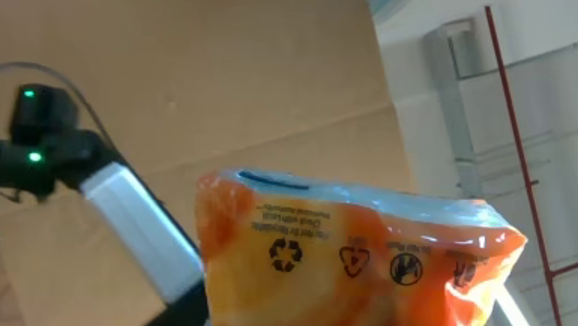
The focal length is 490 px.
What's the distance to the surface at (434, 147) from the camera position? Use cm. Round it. about 222 cm
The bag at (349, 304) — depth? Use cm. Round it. about 7 cm
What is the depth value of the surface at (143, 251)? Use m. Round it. about 0.52 m
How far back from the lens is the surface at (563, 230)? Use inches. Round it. about 79 in
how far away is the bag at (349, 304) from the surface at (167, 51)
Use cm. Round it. about 81 cm
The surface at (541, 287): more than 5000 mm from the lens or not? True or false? false
